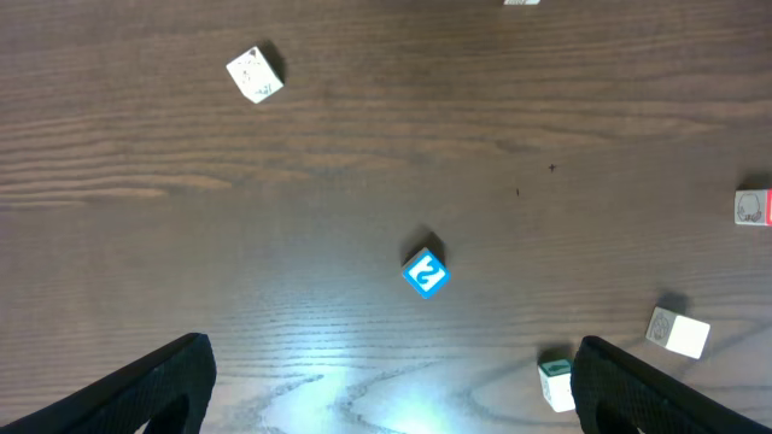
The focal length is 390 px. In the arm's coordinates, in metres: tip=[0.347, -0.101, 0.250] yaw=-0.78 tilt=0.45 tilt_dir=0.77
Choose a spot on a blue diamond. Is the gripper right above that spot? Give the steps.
Blue diamond: pixel (425, 271)
Spot straight below the gripper: (383, 253)
Offset right in the image ≈ 0.034 m
Offset up in the image ≈ -0.011 m
Image right, in the arm's axes = (cos(yaw), sin(yaw)) = (cos(-0.78), sin(-0.78)) = (0.711, -0.703)
Image up, in the arm's axes = (-sin(yaw), cos(yaw)) = (0.703, 0.711)
Move = offset right × image right + offset up × image up = 0.034 × (0.711, -0.703) + (-0.011) × (0.703, 0.711) = (0.016, -0.032) m
Target = tip + move = (0.347, -0.101) + (0.016, -0.032) = (0.363, -0.133) m
Length of the move = √(0.016² + (-0.032)²) = 0.036 m
Lined up (within 0.02 m)? 0.036 ≥ 0.02, so no
